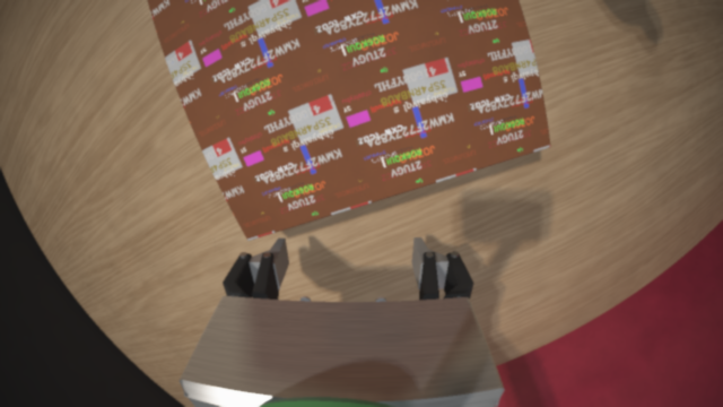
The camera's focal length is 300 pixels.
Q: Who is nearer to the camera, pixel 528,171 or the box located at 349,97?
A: The box located at 349,97
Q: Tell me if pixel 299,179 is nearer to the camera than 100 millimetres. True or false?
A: False
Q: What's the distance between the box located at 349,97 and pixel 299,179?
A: 52 millimetres
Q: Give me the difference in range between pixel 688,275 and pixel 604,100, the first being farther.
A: 131 millimetres
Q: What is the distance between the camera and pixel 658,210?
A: 207 millimetres
